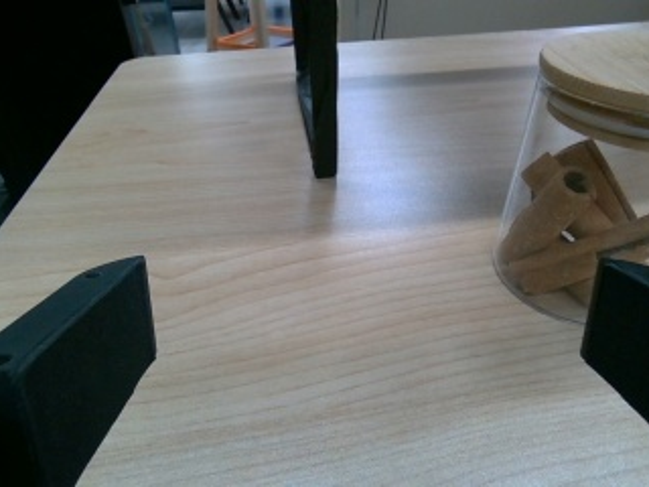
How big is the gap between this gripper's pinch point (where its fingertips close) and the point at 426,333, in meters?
0.07

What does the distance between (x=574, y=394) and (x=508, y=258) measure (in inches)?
2.32

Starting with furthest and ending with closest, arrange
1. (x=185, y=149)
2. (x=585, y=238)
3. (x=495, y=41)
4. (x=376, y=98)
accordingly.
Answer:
(x=495, y=41) > (x=376, y=98) > (x=185, y=149) > (x=585, y=238)

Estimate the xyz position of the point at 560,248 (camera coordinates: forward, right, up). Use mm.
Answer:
(164, 88, -2)

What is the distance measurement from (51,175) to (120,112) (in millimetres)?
109

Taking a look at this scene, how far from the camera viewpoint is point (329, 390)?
15.3 centimetres

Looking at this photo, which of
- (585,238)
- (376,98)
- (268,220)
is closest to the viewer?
(585,238)

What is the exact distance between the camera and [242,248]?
22.0 cm

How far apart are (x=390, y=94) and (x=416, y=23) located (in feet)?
4.13

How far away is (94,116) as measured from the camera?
0.37 metres

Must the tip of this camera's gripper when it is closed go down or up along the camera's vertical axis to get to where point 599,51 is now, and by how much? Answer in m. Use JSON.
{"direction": "up", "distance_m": 0.078}

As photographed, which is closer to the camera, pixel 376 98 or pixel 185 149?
pixel 185 149

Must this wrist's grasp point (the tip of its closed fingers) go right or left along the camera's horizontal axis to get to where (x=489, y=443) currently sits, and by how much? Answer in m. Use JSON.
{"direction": "right", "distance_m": 0.041}

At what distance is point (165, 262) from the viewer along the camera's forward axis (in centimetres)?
21.3

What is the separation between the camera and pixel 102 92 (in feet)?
1.37

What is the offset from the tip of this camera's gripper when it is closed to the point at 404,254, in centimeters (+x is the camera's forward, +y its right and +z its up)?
(9.7, 2.8, 0.2)

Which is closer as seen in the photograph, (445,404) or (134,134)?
(445,404)

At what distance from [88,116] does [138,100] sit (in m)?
0.05

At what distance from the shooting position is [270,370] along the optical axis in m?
0.16

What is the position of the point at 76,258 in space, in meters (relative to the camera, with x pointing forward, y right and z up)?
(0.218, -0.124, -0.008)

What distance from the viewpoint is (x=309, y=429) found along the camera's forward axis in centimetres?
14.2

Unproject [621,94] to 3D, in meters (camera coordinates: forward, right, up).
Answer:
(0.133, 0.090, 0.045)

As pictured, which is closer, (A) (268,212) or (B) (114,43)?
(A) (268,212)

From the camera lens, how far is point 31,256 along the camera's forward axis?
221mm

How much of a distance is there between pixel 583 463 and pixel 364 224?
0.14 m

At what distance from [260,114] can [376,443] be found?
285 millimetres

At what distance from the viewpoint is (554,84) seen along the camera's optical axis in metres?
0.15
